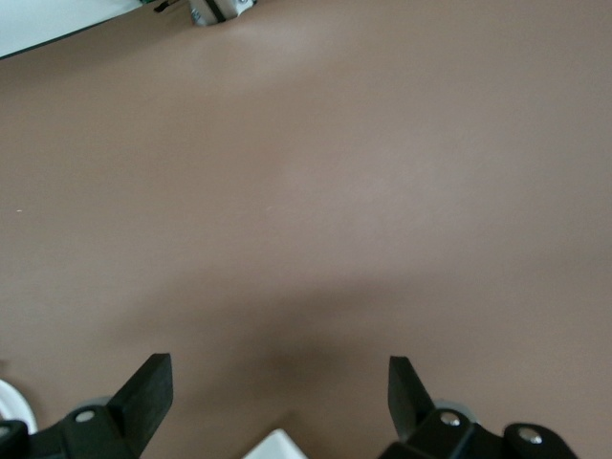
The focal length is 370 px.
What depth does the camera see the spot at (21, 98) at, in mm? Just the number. 468
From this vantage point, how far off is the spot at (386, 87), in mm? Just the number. 408
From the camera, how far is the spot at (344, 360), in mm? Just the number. 408
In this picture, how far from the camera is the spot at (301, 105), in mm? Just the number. 420
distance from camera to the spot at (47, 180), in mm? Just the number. 461
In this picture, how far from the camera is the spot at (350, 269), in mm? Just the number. 409
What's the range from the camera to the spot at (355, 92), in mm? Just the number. 412
